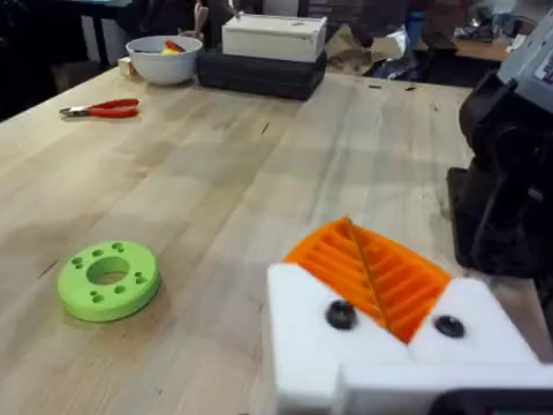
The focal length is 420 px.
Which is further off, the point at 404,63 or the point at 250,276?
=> the point at 404,63
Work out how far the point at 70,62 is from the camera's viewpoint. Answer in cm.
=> about 259.5 cm
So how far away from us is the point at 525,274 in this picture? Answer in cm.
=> about 42.3 cm
